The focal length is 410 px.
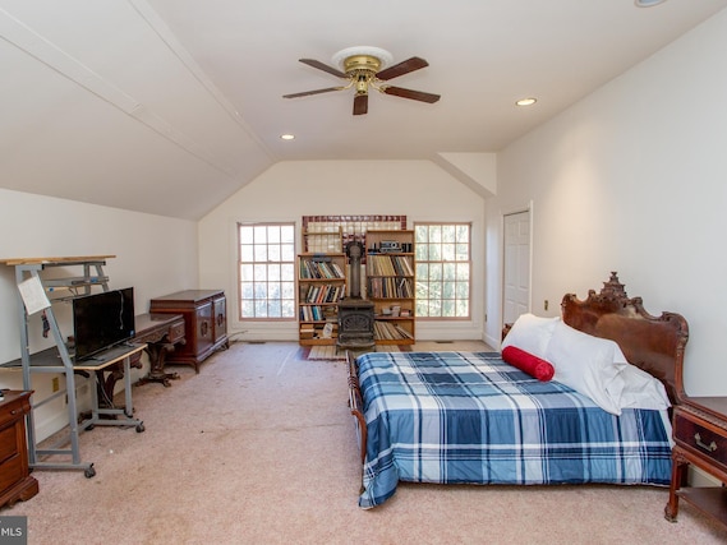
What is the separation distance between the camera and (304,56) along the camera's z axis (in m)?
2.81

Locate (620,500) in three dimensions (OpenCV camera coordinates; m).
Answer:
(1.48, 1.32, 2.44)

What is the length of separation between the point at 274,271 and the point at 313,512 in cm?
458

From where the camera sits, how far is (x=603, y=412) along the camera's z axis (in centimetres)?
249

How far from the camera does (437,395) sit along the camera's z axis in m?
2.63

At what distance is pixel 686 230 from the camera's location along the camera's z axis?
8.71 feet

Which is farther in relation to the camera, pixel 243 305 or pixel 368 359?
pixel 243 305

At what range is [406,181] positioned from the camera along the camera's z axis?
247 inches

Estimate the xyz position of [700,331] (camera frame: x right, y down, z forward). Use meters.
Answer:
(2.03, 0.35, 2.56)

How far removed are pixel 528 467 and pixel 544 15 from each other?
262 cm

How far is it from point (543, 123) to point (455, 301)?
298 centimetres

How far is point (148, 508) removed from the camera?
7.52 ft

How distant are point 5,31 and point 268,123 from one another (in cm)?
262

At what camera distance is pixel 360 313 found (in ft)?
18.6

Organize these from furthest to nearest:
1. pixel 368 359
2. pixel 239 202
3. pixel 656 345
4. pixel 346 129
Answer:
pixel 239 202 > pixel 346 129 > pixel 368 359 > pixel 656 345

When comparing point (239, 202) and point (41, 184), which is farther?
point (239, 202)

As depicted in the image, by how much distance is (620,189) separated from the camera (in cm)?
325

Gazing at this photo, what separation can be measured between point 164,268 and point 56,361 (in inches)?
100.0

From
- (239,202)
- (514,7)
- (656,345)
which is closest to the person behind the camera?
(514,7)

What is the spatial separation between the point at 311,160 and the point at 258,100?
2579 mm

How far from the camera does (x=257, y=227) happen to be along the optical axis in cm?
648

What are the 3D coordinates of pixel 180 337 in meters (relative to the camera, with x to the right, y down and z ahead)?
(-2.10, 0.75, 4.62)

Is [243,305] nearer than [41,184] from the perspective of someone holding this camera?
No
